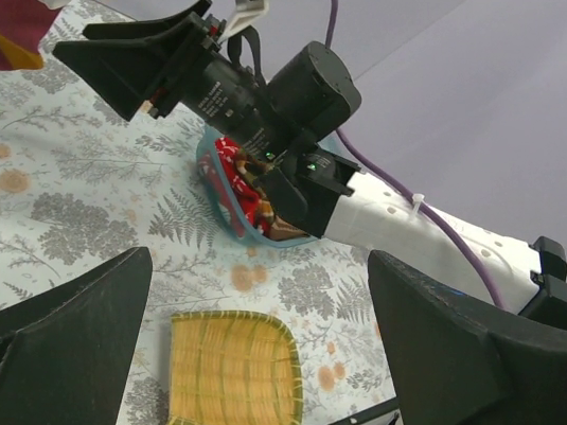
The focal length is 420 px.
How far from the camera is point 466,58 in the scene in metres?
0.870

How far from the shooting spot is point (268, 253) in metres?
0.704

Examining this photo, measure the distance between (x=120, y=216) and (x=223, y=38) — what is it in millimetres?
291

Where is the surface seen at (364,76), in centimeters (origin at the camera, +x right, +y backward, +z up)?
(19.9, -103.7, 33.6)

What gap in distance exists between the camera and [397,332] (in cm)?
11.8

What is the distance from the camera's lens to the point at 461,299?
9.8cm

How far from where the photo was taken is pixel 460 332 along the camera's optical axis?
0.263 ft

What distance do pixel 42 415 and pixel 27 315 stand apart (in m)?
0.020

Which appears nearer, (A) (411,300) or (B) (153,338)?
(A) (411,300)

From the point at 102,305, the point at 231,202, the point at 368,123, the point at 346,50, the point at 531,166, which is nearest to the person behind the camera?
the point at 102,305

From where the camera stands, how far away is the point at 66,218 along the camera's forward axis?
474 mm

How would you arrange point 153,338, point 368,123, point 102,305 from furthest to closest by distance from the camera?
point 368,123 → point 153,338 → point 102,305

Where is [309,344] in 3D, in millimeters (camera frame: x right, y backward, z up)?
(43, -685, -217)

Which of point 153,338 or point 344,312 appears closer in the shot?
point 153,338

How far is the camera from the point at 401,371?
4.55 inches

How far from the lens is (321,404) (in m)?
0.650

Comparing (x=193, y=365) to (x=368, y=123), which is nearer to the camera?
(x=193, y=365)

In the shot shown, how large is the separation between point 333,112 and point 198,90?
0.116 meters

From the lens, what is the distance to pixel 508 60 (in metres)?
0.815

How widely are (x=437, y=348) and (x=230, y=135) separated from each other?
0.317 metres

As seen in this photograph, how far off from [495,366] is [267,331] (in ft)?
1.808

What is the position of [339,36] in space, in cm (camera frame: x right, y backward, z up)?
(12.1, -90.1, 38.1)

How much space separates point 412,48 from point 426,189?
33.1 centimetres
